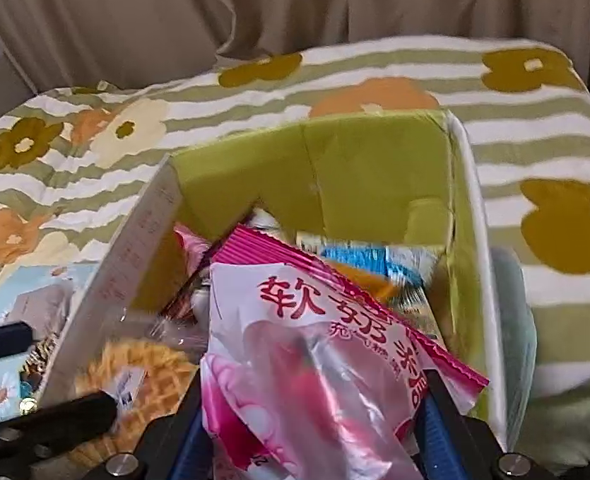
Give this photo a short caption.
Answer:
Gripper handling a snack packet
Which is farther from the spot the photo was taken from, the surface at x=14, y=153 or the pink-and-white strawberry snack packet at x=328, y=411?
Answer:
the surface at x=14, y=153
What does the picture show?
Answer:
A gripper holds a pink and white packet over an open box of packaged snacks, set on a striped floral cloth.
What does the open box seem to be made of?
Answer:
The box looks like it is made of cardboard.
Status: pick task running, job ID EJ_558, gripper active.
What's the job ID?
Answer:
EJ_558
